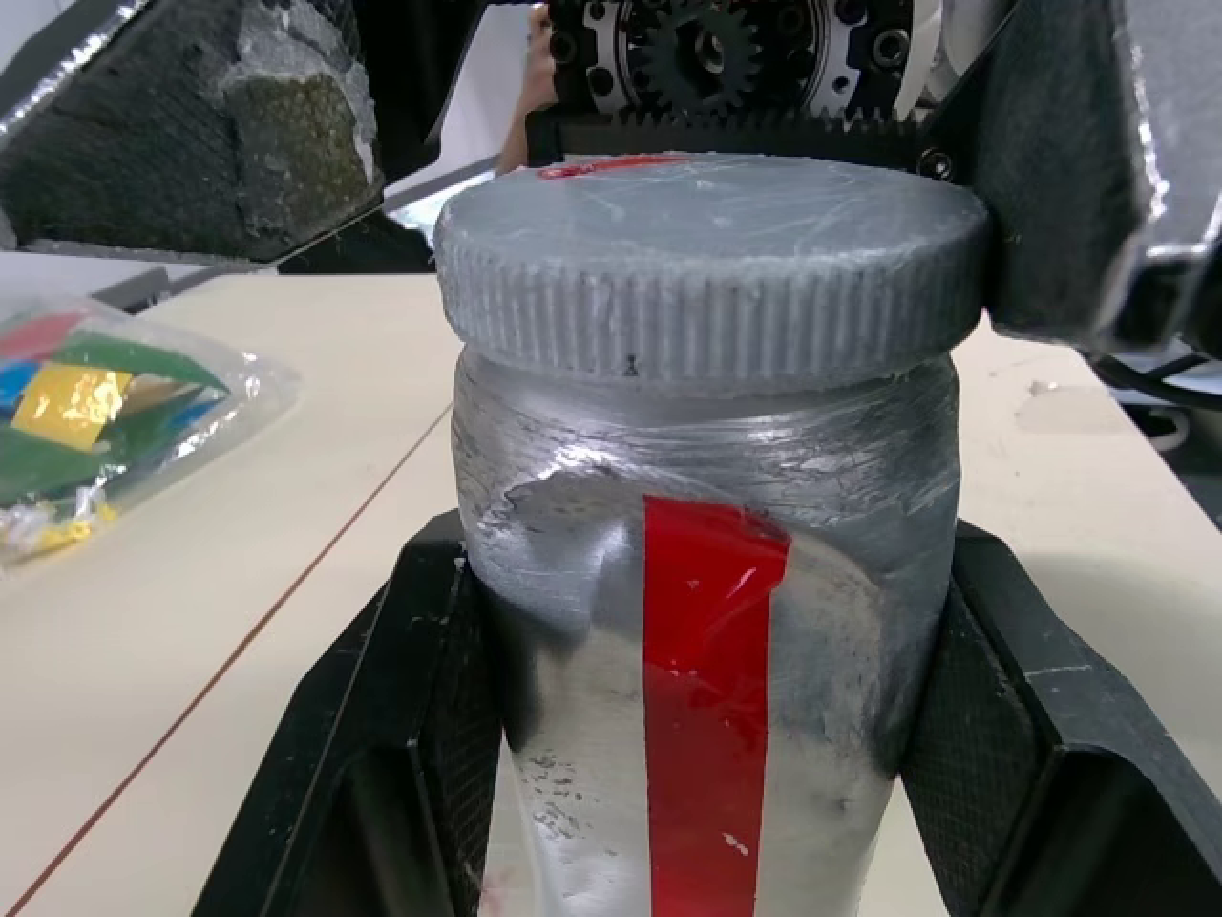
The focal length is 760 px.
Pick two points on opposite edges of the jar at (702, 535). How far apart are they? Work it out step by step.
True size ≈ 4.4 cm
Endpoints: (466, 535), (951, 535)
Size in pixels = 951 - 466 = 485 px
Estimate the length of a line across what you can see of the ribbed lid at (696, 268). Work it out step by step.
True size ≈ 4.2 cm
Endpoints: (437, 264), (979, 274)
Size in pixels = sqrt((979 - 437)^2 + (274 - 264)^2) = 542 px
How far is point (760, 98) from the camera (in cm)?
9.8
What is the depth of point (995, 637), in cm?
6.4
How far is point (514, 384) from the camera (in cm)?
6.2
